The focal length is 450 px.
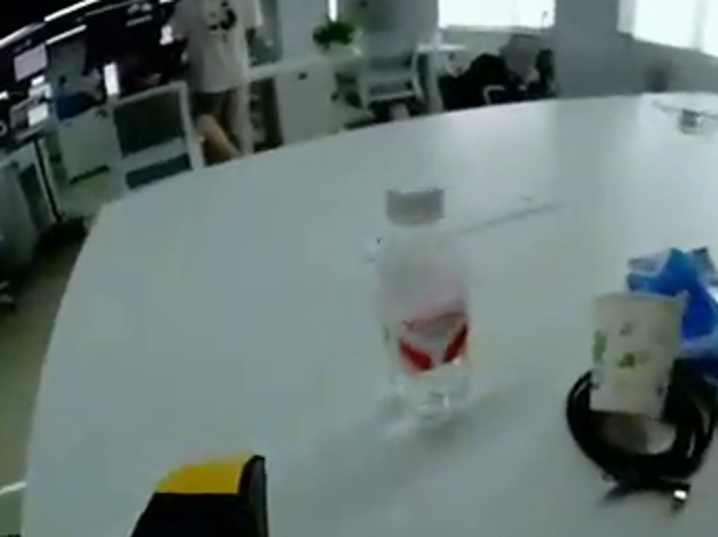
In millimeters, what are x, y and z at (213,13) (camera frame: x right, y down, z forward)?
(-898, -1345, 2077)

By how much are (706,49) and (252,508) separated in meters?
2.785

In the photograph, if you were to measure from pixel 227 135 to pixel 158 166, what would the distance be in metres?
0.560

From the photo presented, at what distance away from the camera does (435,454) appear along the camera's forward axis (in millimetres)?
292

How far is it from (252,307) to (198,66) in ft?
7.293

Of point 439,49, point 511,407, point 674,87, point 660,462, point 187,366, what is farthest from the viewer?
point 439,49

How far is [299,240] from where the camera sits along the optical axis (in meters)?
0.601

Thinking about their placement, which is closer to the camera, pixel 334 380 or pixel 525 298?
pixel 334 380

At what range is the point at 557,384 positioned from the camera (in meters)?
0.320

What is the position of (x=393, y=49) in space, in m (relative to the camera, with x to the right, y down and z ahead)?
(0.181, -1.682, 3.160)

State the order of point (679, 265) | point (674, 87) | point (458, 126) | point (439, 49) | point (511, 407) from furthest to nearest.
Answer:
point (439, 49) → point (674, 87) → point (458, 126) → point (679, 265) → point (511, 407)

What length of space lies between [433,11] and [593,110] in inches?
144.10

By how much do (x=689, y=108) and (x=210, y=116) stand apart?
2310 mm

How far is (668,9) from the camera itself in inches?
71.68

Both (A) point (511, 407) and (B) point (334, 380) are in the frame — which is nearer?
(A) point (511, 407)

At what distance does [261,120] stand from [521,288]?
315.0 centimetres

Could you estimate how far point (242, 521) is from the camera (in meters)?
0.083

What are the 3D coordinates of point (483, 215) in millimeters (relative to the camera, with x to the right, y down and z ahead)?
(169, -73, 588)

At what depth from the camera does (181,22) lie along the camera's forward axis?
2063 mm

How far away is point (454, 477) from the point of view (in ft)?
0.892

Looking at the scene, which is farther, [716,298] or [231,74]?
[231,74]

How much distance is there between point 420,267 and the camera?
24.8cm

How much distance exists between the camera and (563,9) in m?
2.554
